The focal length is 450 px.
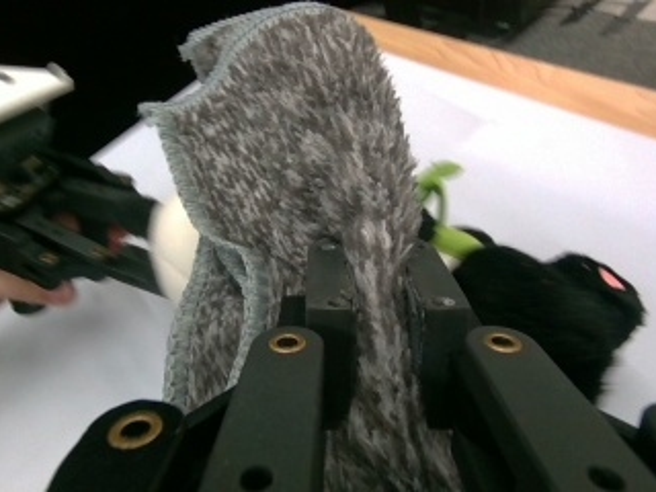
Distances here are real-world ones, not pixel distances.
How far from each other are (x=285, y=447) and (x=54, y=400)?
1.127 ft

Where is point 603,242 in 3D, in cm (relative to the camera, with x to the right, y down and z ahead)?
(16.9, -0.2, 27.0)

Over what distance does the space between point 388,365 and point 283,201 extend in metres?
0.05

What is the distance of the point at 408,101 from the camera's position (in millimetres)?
401

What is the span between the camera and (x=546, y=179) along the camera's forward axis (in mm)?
309

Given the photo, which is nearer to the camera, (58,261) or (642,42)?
(58,261)

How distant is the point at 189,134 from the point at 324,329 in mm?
68

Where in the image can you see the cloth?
(308,154)

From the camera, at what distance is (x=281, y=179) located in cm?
11.6

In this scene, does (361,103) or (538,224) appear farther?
(538,224)

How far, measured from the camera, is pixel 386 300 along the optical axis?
0.289 feet

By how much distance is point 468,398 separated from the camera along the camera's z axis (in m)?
0.07

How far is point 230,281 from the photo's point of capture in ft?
0.38

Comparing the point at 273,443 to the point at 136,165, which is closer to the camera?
the point at 273,443

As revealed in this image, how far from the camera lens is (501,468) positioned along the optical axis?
0.198 feet

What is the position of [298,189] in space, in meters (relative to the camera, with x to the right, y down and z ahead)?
(-0.008, -0.014, 0.114)

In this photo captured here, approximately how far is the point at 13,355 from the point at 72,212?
0.18 meters

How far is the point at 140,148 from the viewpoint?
1.571 feet

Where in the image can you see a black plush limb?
(554, 308)
